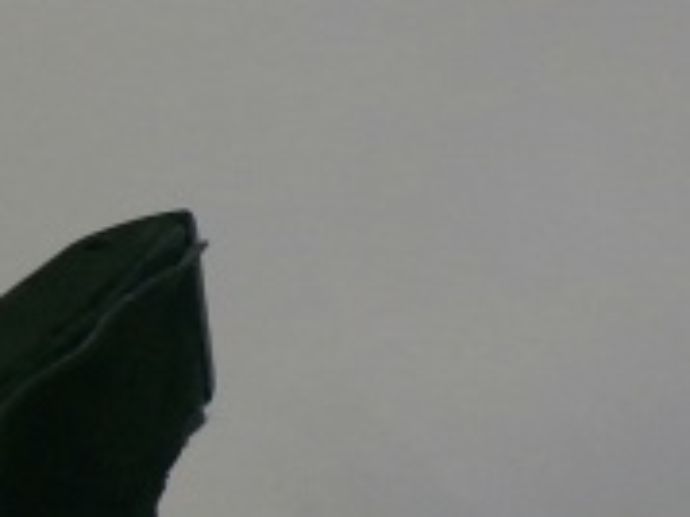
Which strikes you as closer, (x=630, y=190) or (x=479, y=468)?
(x=479, y=468)

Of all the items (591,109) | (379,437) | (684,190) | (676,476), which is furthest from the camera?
(591,109)

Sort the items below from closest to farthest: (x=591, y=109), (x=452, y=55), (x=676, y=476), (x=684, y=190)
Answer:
(x=676, y=476), (x=684, y=190), (x=591, y=109), (x=452, y=55)

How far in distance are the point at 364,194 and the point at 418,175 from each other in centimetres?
1.7

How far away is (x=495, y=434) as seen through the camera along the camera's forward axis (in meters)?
0.170

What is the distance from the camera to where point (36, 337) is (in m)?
0.069

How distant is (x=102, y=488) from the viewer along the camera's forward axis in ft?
0.242

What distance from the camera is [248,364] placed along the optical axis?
0.655 feet

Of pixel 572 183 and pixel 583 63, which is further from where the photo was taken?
pixel 583 63

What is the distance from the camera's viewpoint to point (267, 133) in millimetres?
276

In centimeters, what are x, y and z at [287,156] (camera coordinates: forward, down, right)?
(26.4, -3.2, -1.6)

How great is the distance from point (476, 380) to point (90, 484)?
0.119 meters

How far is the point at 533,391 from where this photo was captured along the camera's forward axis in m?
0.176

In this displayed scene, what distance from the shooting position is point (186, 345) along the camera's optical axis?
0.083 m

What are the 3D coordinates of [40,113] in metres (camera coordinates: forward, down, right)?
(0.310, -0.050, -0.101)

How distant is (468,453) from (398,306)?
4.6 cm

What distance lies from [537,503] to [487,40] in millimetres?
197

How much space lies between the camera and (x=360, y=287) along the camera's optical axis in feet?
0.696

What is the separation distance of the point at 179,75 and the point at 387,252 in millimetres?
136

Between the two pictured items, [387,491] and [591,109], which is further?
[591,109]

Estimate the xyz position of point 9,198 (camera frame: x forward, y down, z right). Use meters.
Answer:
(0.271, -0.018, -0.096)

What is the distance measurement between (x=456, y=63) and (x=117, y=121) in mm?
116

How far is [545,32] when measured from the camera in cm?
30.5
